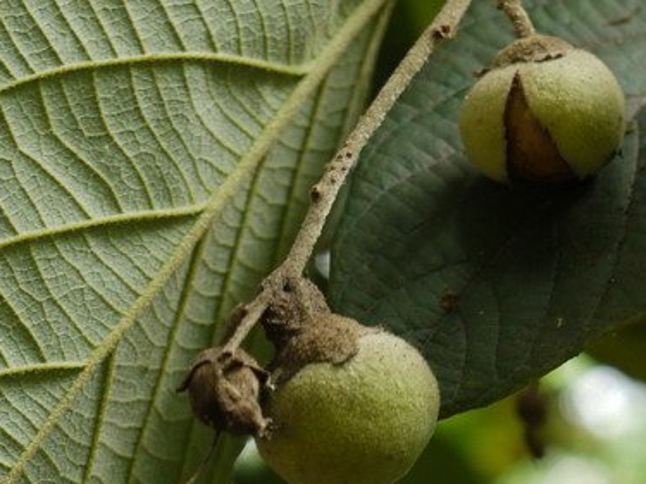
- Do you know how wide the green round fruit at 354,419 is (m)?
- 0.013m.
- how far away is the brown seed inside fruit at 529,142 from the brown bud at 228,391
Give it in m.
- 0.033m.
